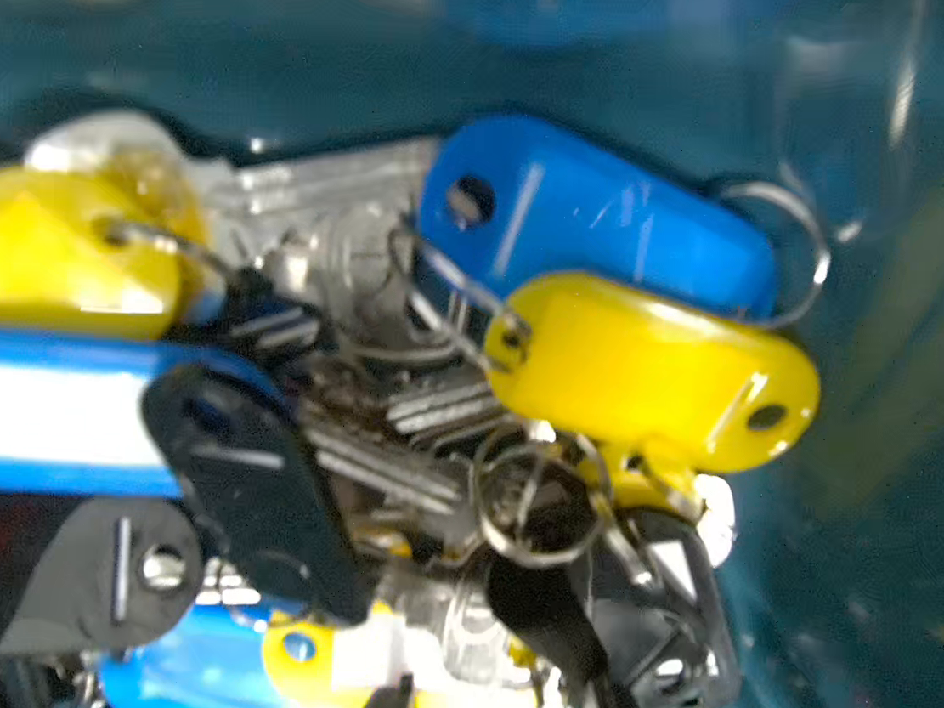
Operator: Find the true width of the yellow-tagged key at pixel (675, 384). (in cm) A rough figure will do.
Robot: 2 centimeters
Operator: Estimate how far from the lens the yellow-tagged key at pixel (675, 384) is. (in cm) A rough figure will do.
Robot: 7 centimeters
